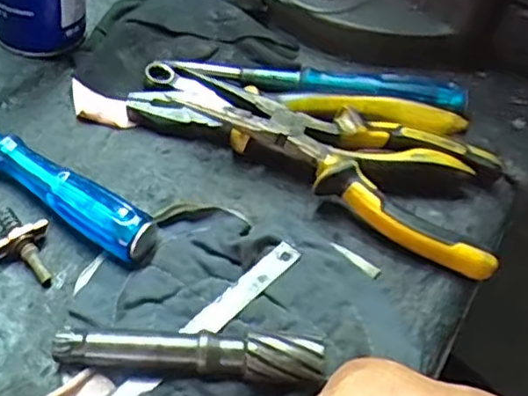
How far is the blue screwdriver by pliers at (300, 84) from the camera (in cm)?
42.2
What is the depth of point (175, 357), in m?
0.275
